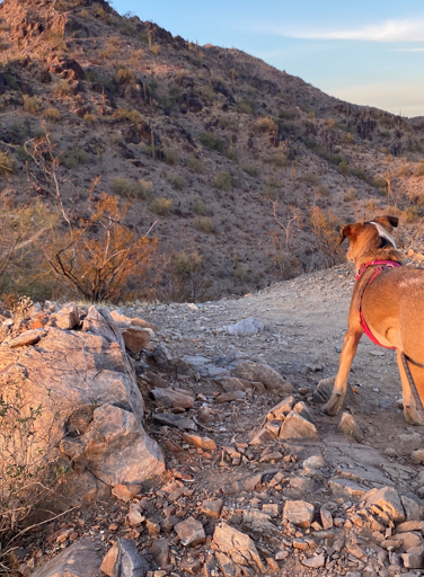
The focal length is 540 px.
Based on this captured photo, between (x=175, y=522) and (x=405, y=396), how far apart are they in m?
2.41

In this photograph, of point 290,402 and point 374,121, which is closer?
point 290,402

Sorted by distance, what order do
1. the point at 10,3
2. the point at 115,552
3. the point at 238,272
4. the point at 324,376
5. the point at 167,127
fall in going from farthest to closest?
the point at 10,3
the point at 167,127
the point at 238,272
the point at 324,376
the point at 115,552

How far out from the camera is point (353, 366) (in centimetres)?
614

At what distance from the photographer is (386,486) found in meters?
3.40

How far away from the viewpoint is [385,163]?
116ft

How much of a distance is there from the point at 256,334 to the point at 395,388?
2383 mm

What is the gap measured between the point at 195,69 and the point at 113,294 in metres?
32.1

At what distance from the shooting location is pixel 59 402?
3.63 meters

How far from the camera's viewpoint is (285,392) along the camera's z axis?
497cm

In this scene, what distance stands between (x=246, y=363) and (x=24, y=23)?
3631 centimetres

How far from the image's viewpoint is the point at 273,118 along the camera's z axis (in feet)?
121

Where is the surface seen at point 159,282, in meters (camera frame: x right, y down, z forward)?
(-1.82, -0.25, 19.23)

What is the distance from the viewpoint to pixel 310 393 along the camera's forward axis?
5052mm

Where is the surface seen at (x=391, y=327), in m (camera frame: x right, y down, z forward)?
(1.38, 0.30, 4.04)

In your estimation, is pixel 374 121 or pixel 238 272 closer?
pixel 238 272

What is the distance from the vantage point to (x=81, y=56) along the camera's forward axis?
109 feet

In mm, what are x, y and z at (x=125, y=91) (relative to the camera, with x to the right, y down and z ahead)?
(-5122, -11770, 31796)

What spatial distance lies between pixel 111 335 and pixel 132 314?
397 centimetres

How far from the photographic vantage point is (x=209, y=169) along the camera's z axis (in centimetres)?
2911

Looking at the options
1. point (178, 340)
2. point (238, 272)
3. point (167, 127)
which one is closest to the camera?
point (178, 340)

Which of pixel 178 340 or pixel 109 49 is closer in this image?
pixel 178 340

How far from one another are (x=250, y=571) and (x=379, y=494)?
87cm
